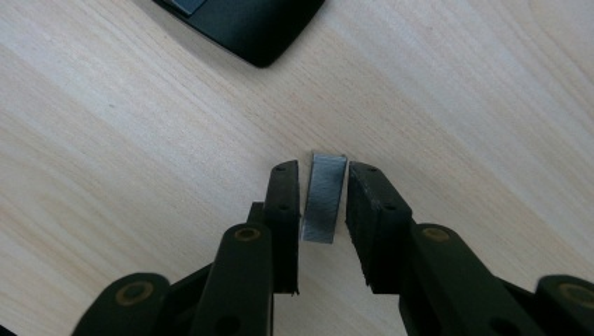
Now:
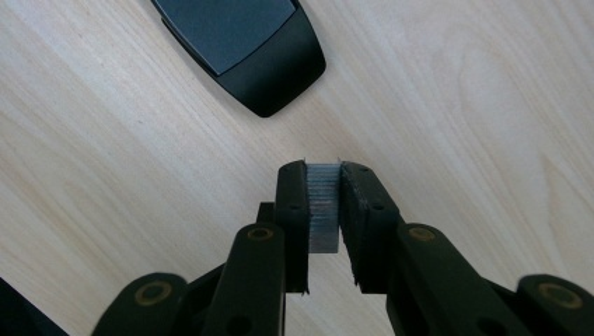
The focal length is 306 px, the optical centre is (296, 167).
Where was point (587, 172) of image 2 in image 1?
out of view
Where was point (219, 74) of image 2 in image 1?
[190, 14]
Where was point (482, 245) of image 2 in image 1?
[583, 192]
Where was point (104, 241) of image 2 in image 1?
[99, 260]
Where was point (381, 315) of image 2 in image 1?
hidden
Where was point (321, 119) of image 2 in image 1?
[338, 59]
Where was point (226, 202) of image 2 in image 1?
[235, 189]
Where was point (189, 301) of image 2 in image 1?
on the gripper
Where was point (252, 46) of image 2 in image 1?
out of view
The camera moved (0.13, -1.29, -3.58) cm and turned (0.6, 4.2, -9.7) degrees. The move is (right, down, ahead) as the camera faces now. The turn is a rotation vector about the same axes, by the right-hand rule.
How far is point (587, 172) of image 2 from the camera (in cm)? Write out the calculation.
Same point in image 1: out of view, so can't triangulate
Depth by eye ≈ 15.8 cm
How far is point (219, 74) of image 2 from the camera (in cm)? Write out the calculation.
Same point in image 1: (190, 14)
Lens distortion: small
Corrected for the turn = (190, 14) rotated by (-0.6, -4.2, 9.7) degrees = (193, -4)
Disparity in y = -4 − 74 = -78 px
Pixels from centre = -4 − 167 = -171 px
Depth = (focal length × move down − pixels from centre × move ahead) / disparity = (306 × (-1.29) − (-171) × (-3.58)) / (-78) = (-394.74 − 612.18) / (-78) = -1006.92 / (-78) = 12.9 cm
